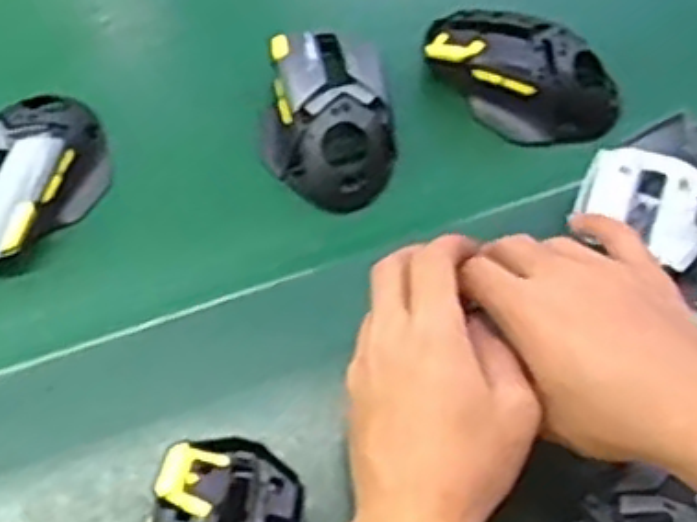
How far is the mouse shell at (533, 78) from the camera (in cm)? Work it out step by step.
Opposite edges: (460, 10), (593, 142)
Actual size ≈ 11.0 cm
Size in pixels = sqrt((593 - 460)^2 + (142 - 10)^2) = 187 px
Focal length ≈ 1060 px
Depth = focal length * actual size / size in pixels = 1060 * 11.0 / 187 = 62.4 cm
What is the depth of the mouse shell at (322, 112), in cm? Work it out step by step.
Opposite edges: (330, 32), (330, 214)
Actual size ≈ 10.3 cm
Size in pixels = 214 - 32 = 182 px
Depth = focal length * actual size / size in pixels = 1060 * 10.3 / 182 = 60.0 cm
